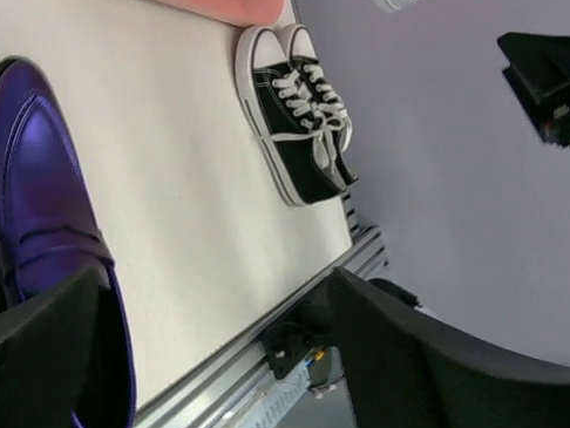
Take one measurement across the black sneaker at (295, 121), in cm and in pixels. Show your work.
True size ~ 25.2 cm
Opposite edges: (255, 27), (328, 199)
Size in pixels = sqrt((328 - 255)**2 + (199 - 27)**2) = 187 px
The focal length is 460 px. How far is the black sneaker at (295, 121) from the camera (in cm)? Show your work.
Distance = focal length * true size / size in pixels = 460 * 25.2 / 187 = 62.0 cm
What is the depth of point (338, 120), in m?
0.666
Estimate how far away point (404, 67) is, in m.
0.774
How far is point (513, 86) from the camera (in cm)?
45.7
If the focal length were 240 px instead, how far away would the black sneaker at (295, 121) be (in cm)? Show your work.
Distance = focal length * true size / size in pixels = 240 * 25.2 / 187 = 32.3 cm
